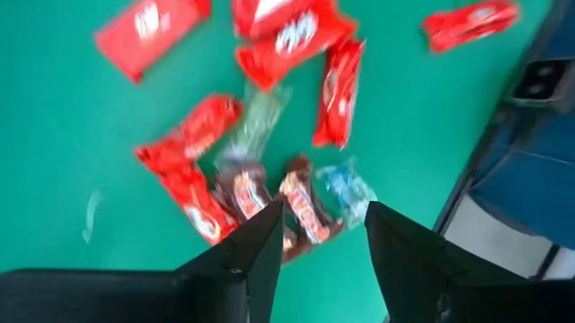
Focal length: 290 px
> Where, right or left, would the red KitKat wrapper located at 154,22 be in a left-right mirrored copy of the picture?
Right.
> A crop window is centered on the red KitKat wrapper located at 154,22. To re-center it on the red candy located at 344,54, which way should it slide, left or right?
Right.
